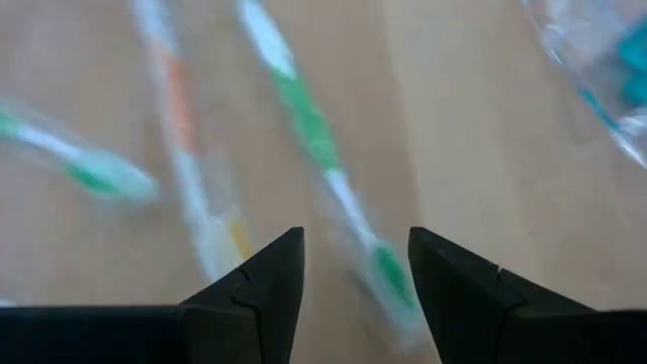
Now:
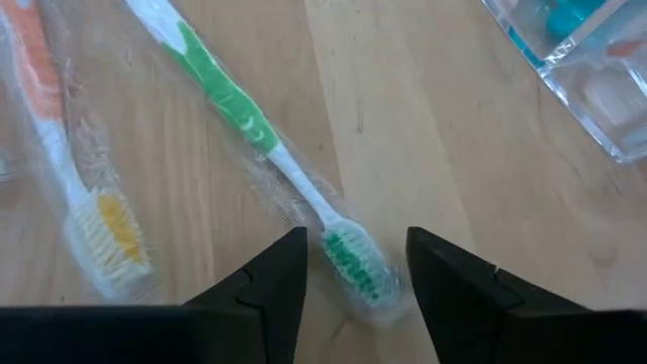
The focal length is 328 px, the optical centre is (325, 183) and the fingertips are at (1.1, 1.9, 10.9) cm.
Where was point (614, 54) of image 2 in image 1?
out of view
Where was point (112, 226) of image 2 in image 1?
[238, 247]
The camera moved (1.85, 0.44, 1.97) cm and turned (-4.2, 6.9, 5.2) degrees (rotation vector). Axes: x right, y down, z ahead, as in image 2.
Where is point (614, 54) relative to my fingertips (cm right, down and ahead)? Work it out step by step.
In image 1: out of view, so can't triangulate
Estimated depth ≈ 16.5 cm
Right of the camera ≈ 14.7 cm
Down from the camera ≈ -6.6 cm
From the fingertips = (right, down, depth) - fingertips = (14.7, -6.6, 16.5) - (1.1, 1.9, 10.9) = (13.6, -8.5, 5.6) cm
Would the fingertips close on that exact spot? no
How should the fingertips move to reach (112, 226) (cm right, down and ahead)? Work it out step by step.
In image 1: (238, 247)
Lens distortion: small
Corrected for the turn = (238, 247) rotated by (4.2, -6.9, -5.2) degrees = (201, 234)
Parallax in x = 201 - 112 = 89 px
Pixels from centre = 201 - 325 = -124 px
Depth = (focal length * move right - pixels from centre * move ahead) / parallax = (328 * 1.85 - (-124) * 1.97) / 89 = (606.8 - (-244.28)) / 89 = 851.08 / 89 = 9.6 cm
Right of the camera = (x - centre x) * depth / focal length = (112 - 325) * 9.6 / 328 = -6.2 cm
Down from the camera = (y - centre y) * depth / focal length = (226 - 183) * 9.6 / 328 = 1.3 cm
From the fingertips = (right, down, depth) - fingertips = (-6.2, 1.3, 9.6) - (1.1, 1.9, 10.9) = (-7.3, -0.6, -1.3) cm
Would the fingertips close on that exact spot? no
